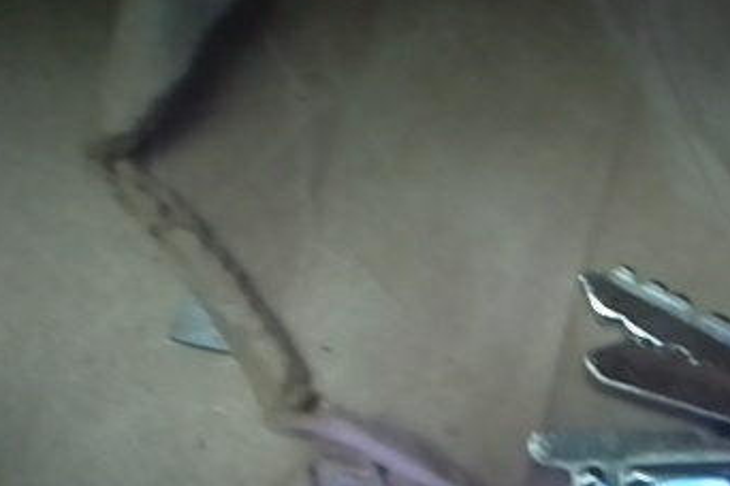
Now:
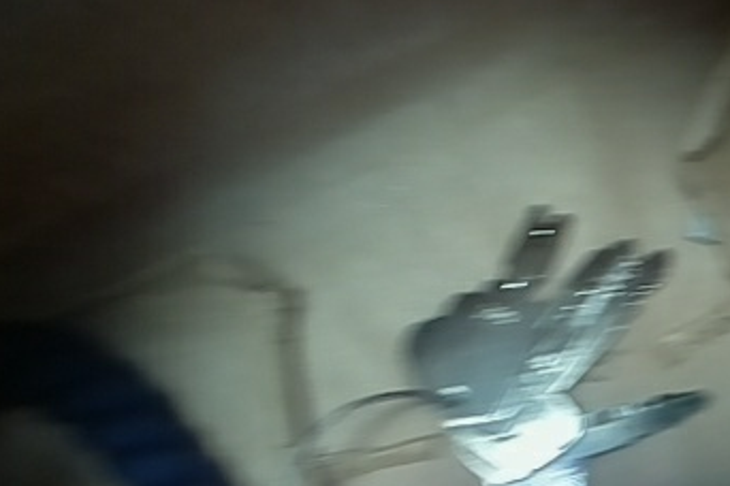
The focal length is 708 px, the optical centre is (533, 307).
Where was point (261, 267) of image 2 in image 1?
out of view
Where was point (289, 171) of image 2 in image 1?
out of view
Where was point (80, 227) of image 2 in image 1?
out of view
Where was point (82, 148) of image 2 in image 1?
out of view
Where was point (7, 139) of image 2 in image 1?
out of view
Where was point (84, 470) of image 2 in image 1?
out of view
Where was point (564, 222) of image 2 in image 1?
out of view
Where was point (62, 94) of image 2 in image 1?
out of view
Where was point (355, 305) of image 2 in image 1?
out of view
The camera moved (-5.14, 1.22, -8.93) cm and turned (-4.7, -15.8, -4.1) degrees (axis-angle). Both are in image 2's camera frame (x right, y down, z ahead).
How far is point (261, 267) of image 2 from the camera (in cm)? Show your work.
Same point in image 1: out of view, so can't triangulate
Depth ~ 16.4 cm
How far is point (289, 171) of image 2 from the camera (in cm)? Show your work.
Same point in image 1: out of view, so can't triangulate
Depth ~ 16.5 cm
